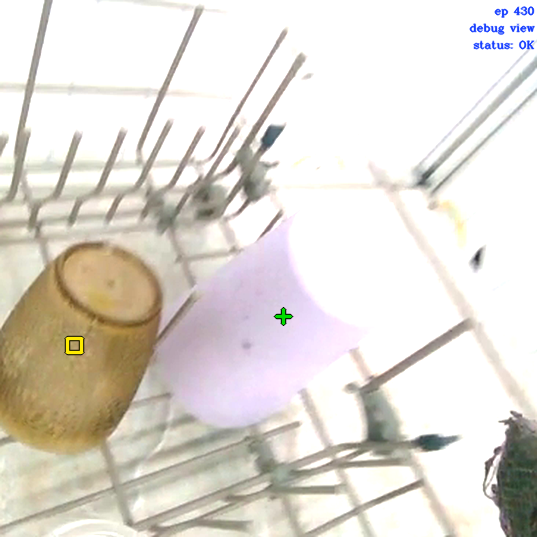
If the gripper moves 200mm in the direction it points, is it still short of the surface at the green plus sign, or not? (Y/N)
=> N
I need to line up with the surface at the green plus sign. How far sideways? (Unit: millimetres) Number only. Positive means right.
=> 27
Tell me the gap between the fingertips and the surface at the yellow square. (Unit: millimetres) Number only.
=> 149
